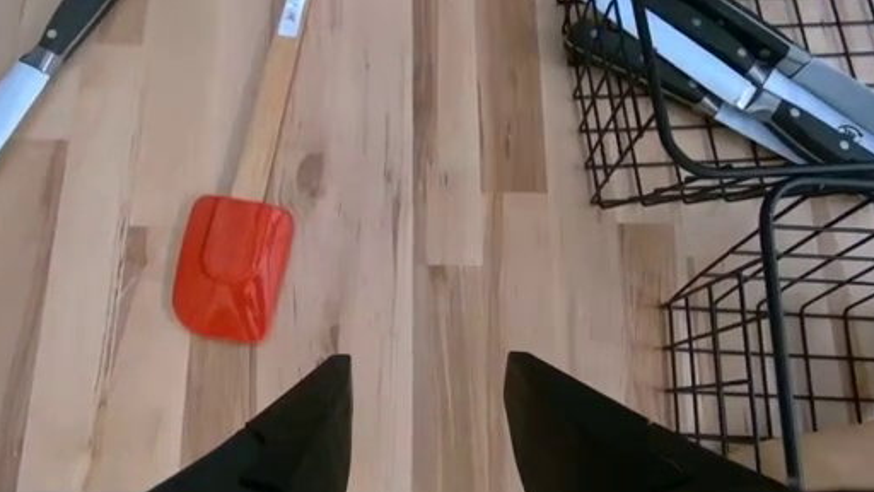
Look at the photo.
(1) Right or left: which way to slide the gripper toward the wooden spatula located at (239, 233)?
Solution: The wooden spatula located at (239, 233) lies to the gripper's left.
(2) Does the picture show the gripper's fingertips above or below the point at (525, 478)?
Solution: The gripper's fingertips appear above the point at (525, 478) in the picture.
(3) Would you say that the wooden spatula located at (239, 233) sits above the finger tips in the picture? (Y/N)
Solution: Y.
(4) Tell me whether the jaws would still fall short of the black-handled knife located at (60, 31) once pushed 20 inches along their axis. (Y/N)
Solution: N
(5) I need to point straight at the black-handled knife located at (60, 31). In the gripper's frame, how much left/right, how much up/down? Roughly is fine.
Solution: The in-plane displacement from the gripper axis to the black-handled knife located at (60, 31) amounts to 22 centimeters left and 8 centimeters up.
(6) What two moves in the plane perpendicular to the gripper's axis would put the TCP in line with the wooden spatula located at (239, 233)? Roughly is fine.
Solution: The alignment correction needed for the wooden spatula located at (239, 233) in the gripper's frame is 10 centimeters left and 3 centimeters down.
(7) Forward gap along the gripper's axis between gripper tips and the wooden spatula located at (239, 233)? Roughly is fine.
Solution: To be level with the wooden spatula located at (239, 233), the gripper must still advance 22 centimeters.
